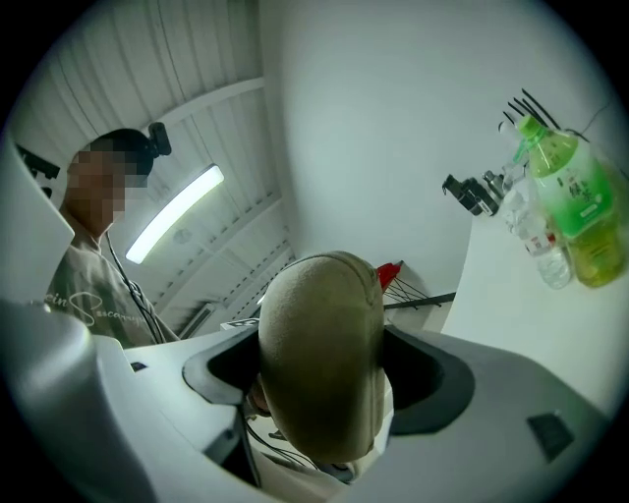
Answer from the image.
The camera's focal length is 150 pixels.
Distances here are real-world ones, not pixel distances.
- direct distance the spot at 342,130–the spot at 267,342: 1.30 m.
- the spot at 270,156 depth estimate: 1.76 m.
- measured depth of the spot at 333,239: 2.17 m.
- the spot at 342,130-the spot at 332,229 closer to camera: The spot at 342,130.
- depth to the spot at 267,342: 0.08 m.
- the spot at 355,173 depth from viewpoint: 1.14 m.
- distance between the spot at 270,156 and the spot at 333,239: 1.48 m.
